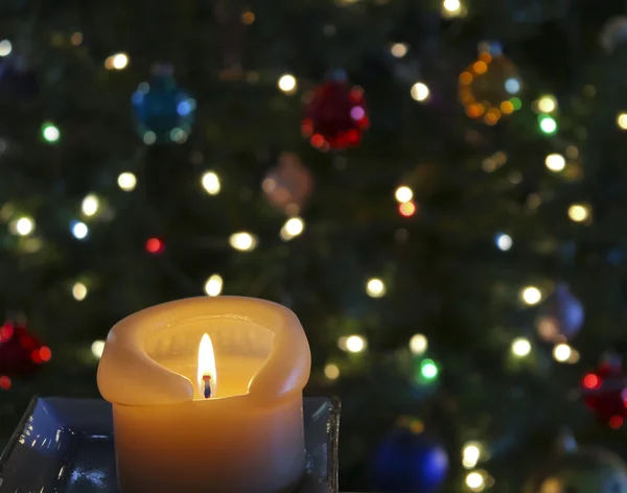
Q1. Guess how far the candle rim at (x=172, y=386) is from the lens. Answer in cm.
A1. Looks like 55.2 cm.

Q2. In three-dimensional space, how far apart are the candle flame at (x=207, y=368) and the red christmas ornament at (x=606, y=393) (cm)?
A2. Just about 52.3 cm.

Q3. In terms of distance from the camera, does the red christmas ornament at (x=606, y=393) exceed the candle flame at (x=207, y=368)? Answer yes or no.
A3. yes

